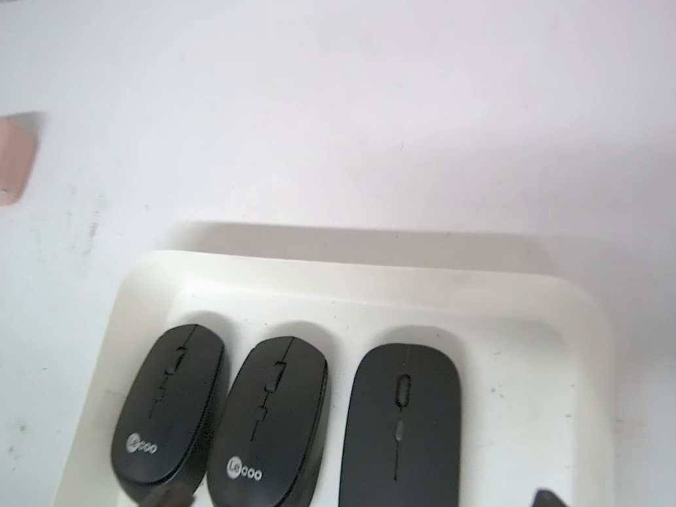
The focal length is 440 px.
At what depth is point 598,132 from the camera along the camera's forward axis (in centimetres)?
25.7

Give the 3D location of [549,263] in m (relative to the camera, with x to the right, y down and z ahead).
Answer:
(0.117, 0.006, 0.240)

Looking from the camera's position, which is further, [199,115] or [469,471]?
[199,115]

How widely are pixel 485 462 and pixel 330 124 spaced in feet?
0.74

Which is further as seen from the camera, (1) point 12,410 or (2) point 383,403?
(1) point 12,410

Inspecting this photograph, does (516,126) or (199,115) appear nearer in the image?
(516,126)

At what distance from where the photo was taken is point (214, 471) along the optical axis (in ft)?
0.74

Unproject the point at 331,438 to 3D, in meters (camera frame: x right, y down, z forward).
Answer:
(-0.003, 0.097, 0.244)

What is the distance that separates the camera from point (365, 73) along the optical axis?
12.81 inches

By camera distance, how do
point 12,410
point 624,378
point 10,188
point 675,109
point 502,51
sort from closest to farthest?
point 624,378 < point 675,109 < point 502,51 < point 12,410 < point 10,188

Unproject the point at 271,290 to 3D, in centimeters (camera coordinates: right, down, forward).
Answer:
(-4.2, 2.2, 28.2)

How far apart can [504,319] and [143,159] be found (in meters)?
0.30

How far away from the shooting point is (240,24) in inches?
15.16

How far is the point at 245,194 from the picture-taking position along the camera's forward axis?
321mm

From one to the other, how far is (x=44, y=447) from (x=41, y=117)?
287 millimetres

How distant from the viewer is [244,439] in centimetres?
22.7

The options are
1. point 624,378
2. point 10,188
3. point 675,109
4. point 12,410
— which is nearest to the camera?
point 624,378

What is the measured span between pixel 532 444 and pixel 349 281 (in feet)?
0.41

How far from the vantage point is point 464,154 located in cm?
27.8

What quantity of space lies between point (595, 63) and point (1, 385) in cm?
46.3

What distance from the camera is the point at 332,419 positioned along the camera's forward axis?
24.8 centimetres

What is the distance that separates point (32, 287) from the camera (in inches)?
13.98

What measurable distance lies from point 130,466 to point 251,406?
0.251 feet
